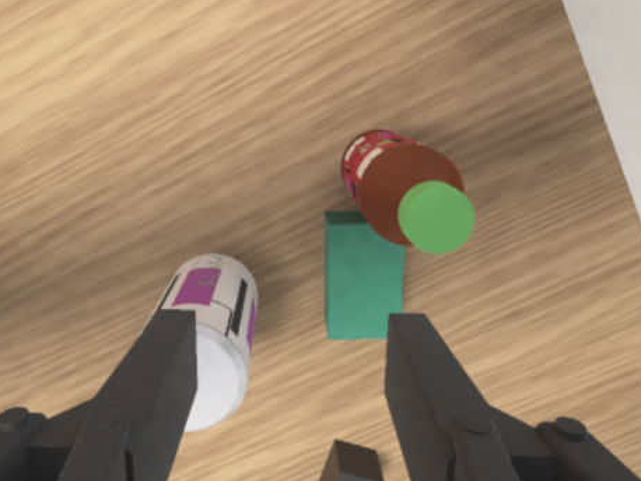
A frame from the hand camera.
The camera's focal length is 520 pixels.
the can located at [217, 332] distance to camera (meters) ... 0.27
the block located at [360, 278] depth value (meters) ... 0.36
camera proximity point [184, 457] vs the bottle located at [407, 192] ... bottle located at [407, 192]
